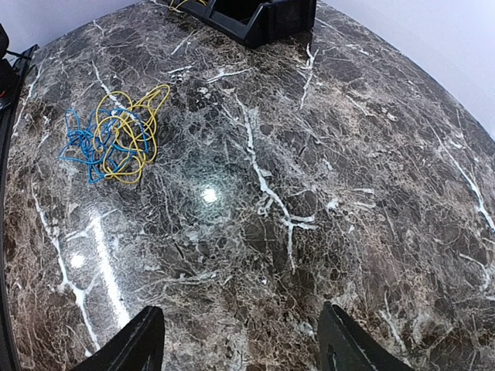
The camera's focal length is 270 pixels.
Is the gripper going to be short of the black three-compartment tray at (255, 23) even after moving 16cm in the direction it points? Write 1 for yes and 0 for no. 1
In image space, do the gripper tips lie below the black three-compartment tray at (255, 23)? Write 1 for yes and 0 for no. 1
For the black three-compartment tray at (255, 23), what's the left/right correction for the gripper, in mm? 20mm to the right
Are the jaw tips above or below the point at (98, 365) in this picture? above
